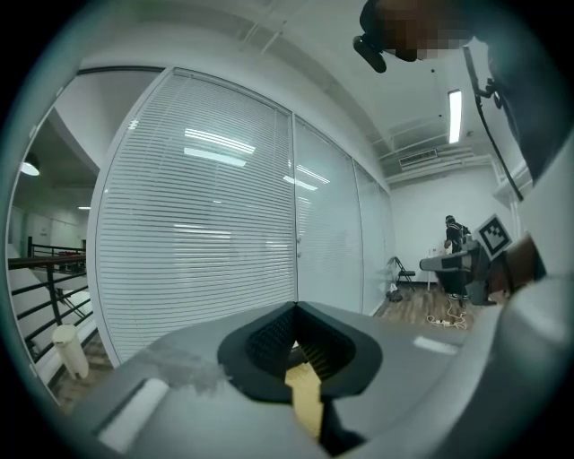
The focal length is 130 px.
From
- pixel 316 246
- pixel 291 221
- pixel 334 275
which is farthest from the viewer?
pixel 334 275

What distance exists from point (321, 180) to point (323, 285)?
992mm

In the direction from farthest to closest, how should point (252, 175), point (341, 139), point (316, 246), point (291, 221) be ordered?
point (341, 139), point (316, 246), point (291, 221), point (252, 175)

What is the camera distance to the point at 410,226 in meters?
2.875

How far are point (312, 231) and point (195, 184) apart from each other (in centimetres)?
88.0

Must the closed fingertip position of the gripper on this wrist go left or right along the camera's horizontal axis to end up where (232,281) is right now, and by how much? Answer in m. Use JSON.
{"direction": "left", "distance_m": 0.316}

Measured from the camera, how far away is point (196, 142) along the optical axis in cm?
58.4

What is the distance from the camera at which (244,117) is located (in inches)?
30.49

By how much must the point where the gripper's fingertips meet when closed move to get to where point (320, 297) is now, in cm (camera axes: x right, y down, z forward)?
(26.7, 53.2, 98.9)

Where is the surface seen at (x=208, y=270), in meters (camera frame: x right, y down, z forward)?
(-0.407, 0.201, 0.609)

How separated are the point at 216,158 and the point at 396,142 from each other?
3.936m

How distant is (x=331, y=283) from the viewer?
121.5cm

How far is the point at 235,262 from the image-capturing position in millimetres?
703

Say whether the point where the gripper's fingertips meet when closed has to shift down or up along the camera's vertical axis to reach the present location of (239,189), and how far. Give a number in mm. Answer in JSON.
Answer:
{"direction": "up", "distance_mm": 293}

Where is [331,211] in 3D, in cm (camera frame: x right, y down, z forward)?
(42.3, -19.4, 131.2)

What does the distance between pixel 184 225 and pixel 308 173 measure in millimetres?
1034

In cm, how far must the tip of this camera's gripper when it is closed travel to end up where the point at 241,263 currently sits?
68.6

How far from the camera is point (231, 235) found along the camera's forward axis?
703 millimetres

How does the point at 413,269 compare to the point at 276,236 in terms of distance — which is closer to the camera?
the point at 276,236

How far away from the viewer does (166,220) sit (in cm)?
49.6

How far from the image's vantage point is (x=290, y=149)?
1.033 metres

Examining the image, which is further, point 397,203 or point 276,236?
point 397,203

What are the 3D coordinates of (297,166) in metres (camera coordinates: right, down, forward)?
(0.069, -0.542, 1.073)

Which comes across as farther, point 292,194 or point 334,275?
point 334,275

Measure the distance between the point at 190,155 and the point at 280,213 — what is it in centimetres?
64.6

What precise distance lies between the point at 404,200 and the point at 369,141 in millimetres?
1812

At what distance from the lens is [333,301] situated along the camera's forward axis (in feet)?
3.988
